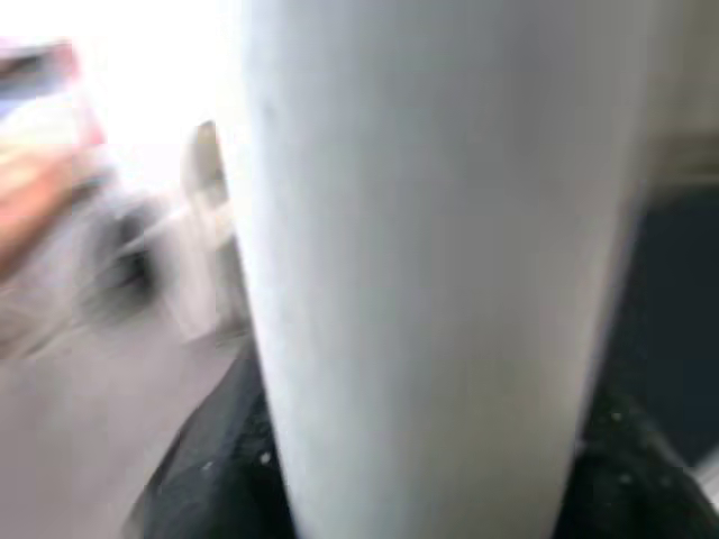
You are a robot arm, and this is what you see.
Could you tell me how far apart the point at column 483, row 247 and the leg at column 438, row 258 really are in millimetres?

5 millimetres

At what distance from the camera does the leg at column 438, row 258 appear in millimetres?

55 millimetres

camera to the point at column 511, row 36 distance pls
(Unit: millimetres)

45 millimetres

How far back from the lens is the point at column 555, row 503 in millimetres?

62 millimetres

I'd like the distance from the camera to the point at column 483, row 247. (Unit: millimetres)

54 millimetres

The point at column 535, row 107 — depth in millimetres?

48 millimetres

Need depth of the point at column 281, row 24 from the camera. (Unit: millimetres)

48 millimetres

